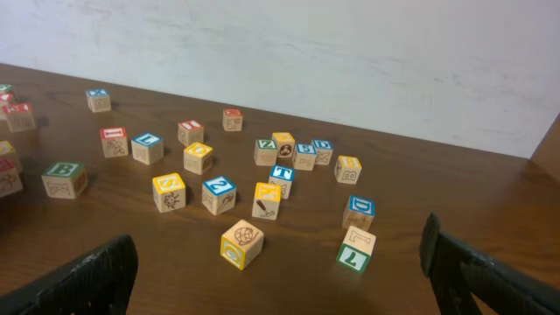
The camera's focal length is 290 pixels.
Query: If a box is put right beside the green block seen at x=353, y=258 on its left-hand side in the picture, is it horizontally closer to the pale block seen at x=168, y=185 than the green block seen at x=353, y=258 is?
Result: Yes.
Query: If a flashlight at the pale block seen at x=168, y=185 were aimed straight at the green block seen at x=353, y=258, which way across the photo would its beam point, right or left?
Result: Right.
